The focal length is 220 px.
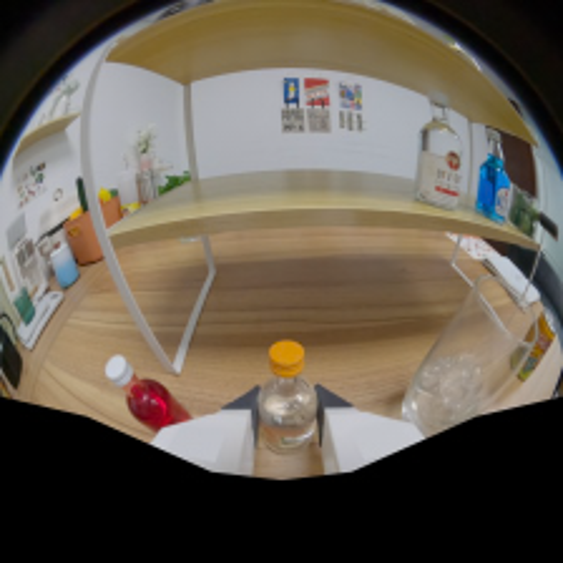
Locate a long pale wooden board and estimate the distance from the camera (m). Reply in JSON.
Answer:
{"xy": [302, 212], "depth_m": 0.107}

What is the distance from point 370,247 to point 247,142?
5.403ft

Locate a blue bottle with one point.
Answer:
(493,187)

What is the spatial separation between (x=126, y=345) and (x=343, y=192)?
0.299 metres

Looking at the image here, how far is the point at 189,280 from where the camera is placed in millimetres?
348

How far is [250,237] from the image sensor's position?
47.9 centimetres

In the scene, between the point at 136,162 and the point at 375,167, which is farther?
the point at 375,167

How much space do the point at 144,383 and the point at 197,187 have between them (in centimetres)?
19.2

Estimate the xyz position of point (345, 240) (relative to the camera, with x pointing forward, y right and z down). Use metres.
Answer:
(0.453, 0.137, -0.093)

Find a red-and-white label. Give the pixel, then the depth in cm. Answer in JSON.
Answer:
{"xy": [441, 162], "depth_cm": 10.0}

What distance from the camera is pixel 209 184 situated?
0.205 metres

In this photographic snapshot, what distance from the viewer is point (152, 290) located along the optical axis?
32.8 cm

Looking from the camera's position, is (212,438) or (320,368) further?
(320,368)

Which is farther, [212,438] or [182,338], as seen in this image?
[182,338]

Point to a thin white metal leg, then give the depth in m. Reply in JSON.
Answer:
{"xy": [134, 302], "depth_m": 0.139}

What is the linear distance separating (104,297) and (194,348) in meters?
0.255

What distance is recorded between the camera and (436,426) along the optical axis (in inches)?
3.72

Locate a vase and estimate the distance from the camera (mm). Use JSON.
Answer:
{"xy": [149, 177], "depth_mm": 454}

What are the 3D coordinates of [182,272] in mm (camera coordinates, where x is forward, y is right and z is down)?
(368, -179, -19)

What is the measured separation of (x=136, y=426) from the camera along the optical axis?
0.462 feet

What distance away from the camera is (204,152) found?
1567 millimetres

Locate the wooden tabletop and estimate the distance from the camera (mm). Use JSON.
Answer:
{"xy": [315, 320], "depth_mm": 262}

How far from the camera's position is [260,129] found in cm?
148.5
